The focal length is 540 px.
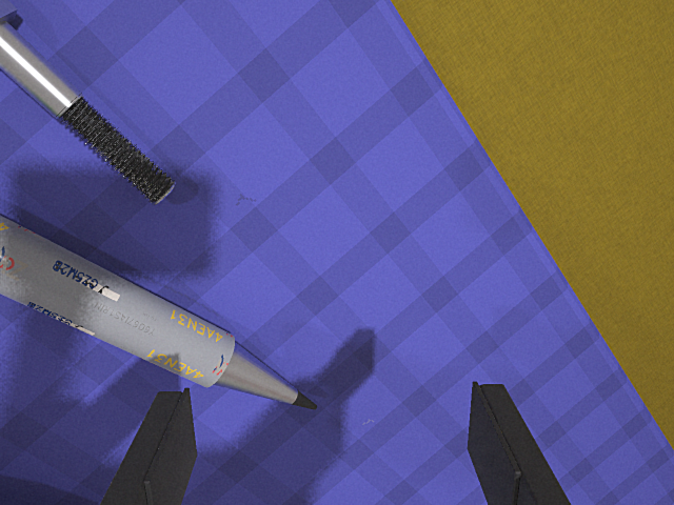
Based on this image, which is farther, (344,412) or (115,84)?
(344,412)

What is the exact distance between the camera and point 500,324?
0.18m

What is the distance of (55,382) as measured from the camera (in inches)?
5.60

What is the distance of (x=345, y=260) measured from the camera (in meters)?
0.15

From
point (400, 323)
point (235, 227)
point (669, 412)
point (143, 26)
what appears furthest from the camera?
point (669, 412)

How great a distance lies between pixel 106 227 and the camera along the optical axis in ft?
0.43

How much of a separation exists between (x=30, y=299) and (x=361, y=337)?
89 mm

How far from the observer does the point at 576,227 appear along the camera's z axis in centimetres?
107.1

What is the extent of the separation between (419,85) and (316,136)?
0.099ft

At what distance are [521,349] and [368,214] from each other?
0.08 m

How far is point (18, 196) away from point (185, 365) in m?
0.06

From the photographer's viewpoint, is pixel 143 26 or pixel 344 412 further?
pixel 344 412

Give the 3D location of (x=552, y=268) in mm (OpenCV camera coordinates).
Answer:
(70, 5, 174)

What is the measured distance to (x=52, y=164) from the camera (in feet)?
0.41

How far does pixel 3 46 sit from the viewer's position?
0.10 m

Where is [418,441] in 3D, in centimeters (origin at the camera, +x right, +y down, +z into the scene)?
(2.8, 6.5, 18.5)

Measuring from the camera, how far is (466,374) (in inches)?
7.09
